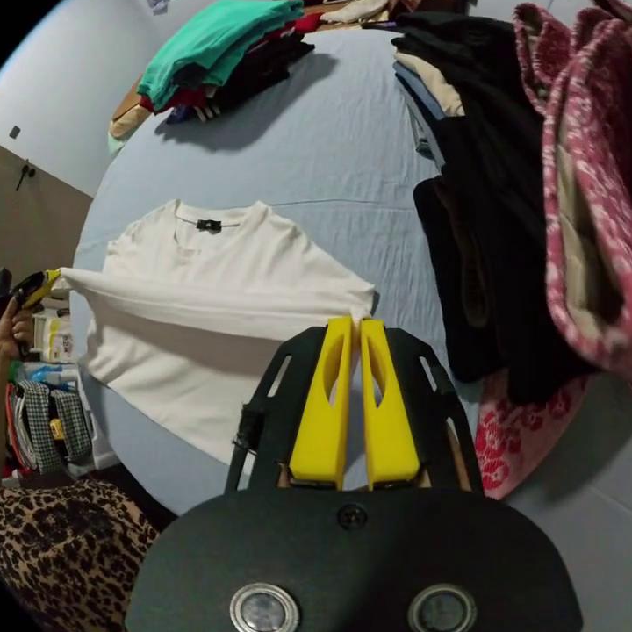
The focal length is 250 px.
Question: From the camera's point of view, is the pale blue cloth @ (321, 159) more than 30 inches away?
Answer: no

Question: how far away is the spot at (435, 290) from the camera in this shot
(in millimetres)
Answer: 321 millimetres

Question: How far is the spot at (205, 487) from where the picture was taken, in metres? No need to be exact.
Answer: 0.37 metres

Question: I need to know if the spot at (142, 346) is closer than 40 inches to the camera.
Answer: yes

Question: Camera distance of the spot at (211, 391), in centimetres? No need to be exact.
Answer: 38 centimetres

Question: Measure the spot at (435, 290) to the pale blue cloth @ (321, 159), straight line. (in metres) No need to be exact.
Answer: 0.31 metres

